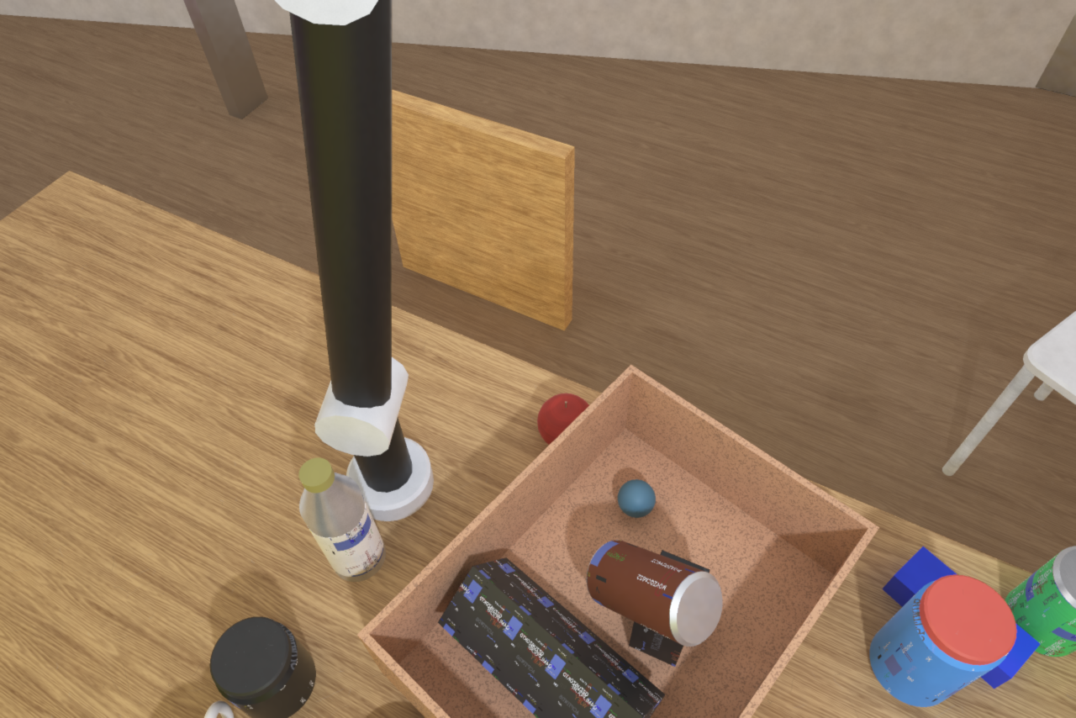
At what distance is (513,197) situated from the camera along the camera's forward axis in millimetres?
1905

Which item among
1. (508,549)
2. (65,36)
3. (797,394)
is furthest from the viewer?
(65,36)

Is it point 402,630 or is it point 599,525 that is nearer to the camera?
point 402,630

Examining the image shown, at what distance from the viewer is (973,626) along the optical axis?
655 millimetres

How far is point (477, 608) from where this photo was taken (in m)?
0.740

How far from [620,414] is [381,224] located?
0.443 metres

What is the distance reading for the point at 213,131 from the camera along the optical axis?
2.833 meters

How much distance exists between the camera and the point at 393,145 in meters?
1.985

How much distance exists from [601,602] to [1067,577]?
433 mm

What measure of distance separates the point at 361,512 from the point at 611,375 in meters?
1.411

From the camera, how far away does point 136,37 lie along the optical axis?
324.5cm

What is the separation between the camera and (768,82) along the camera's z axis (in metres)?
2.931

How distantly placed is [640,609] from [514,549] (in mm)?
208

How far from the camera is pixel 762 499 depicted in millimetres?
838

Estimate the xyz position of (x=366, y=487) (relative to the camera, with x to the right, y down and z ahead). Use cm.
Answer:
(-19.5, 14.6, 87.6)

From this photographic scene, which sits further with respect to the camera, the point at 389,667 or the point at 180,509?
the point at 180,509

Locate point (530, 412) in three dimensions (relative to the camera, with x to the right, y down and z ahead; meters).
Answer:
(-0.009, 0.067, 0.974)
